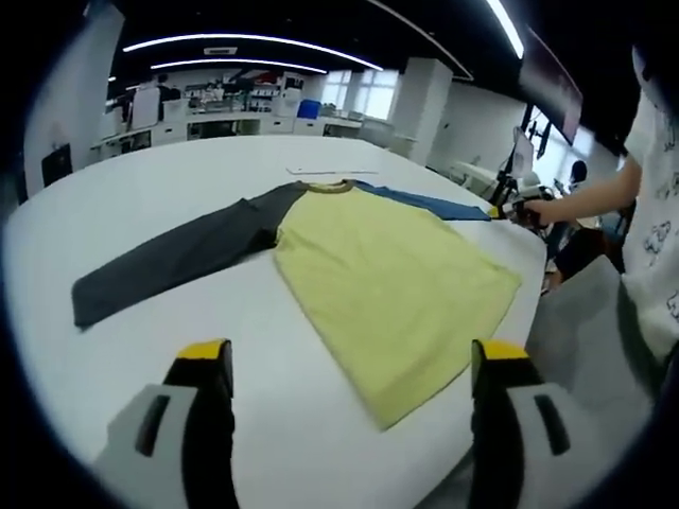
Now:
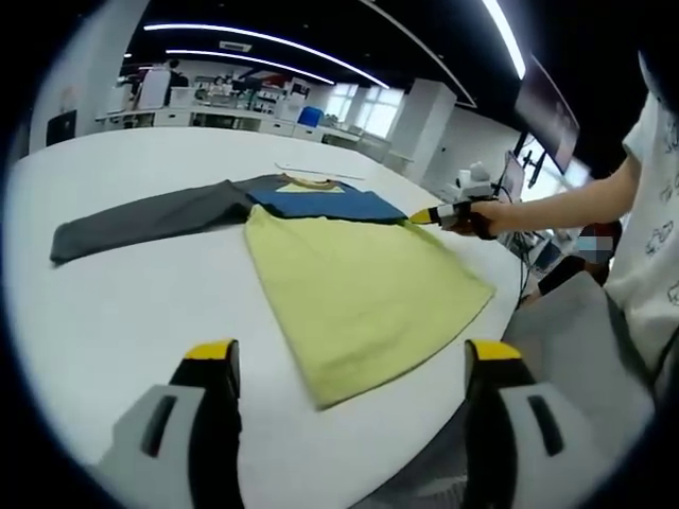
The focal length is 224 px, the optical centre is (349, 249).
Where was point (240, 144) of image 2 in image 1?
[245, 152]
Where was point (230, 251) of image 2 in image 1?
[266, 284]
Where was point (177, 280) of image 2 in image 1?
[220, 326]
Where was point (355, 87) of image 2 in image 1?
[349, 73]
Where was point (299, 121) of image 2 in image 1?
[298, 115]
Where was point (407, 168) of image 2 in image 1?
[413, 149]
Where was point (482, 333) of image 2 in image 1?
[512, 328]
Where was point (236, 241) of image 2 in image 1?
[268, 271]
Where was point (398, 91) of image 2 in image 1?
[392, 72]
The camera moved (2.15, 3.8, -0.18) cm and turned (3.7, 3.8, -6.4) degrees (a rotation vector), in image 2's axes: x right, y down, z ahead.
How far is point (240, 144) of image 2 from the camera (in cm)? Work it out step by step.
Match in image 1: (245, 152)
Lens distortion: too large to triangulate
Estimated depth ≈ 63.0 cm
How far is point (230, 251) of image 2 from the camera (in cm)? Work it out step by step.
Match in image 1: (266, 284)
Lens distortion: too large to triangulate
Estimated depth ≈ 21.8 cm
